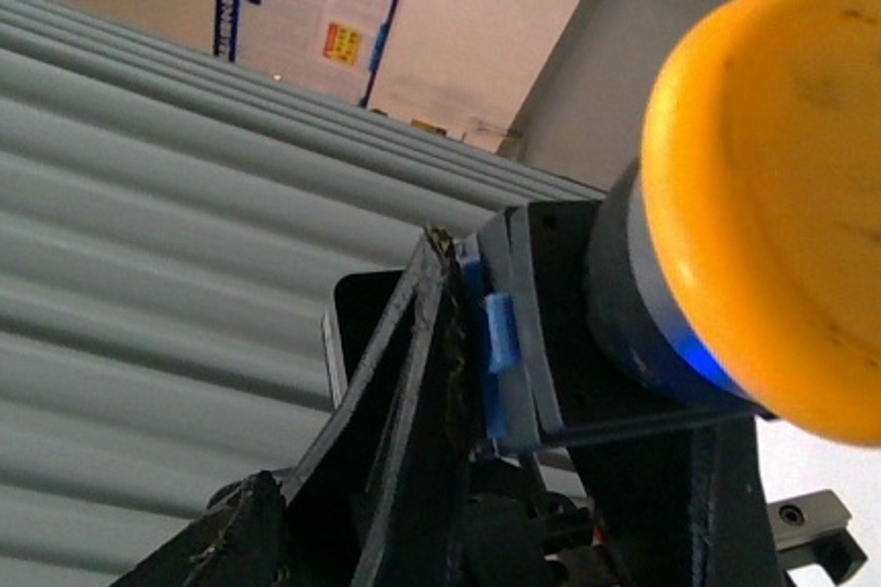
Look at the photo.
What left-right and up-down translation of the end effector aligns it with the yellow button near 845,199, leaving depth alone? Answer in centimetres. Right: 1.4 cm, then up: 4.8 cm.
